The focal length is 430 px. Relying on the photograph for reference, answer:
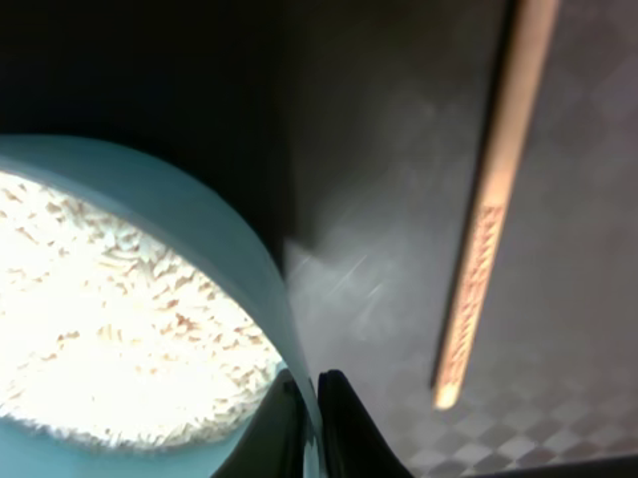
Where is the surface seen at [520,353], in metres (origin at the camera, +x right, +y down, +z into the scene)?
(0.065, 0.037, 0.142)

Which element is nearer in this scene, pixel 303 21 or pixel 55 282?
pixel 303 21

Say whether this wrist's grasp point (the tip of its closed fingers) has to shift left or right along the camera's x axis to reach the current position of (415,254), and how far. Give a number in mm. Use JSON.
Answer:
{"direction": "right", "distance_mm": 30}

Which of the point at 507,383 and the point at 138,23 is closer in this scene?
the point at 138,23

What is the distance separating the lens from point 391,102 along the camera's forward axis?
9.8cm

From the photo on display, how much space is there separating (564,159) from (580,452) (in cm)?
12.7

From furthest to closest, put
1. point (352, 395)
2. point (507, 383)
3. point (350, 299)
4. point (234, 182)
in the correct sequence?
point (507, 383)
point (350, 299)
point (234, 182)
point (352, 395)

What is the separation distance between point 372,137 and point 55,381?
116mm

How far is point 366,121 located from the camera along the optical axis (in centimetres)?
10.0

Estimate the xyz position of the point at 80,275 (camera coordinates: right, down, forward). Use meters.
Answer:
(-0.062, 0.009, 0.109)

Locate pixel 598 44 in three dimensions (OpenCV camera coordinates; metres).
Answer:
(0.062, -0.043, 0.096)

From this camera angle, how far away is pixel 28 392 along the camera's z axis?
0.127m

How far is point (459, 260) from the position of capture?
0.121 m

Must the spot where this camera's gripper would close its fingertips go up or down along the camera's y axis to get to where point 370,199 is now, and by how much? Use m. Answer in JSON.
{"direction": "up", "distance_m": 0.044}

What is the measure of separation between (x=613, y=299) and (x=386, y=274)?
7.3 centimetres

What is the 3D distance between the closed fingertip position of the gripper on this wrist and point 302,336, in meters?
0.036

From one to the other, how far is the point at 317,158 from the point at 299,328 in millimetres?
53

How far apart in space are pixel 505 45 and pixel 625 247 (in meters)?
0.071

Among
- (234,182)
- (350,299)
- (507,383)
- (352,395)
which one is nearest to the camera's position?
(352,395)

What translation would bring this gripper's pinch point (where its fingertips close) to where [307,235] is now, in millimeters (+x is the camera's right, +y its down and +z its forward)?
(1, -35, 18)

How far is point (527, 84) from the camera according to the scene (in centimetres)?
9.6

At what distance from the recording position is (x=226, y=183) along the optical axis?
10.4 centimetres

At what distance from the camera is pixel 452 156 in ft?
0.348

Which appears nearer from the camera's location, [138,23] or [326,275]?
[138,23]

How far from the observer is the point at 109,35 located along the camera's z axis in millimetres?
87

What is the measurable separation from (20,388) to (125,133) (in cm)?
8.8

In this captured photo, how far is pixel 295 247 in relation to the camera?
11.5 cm
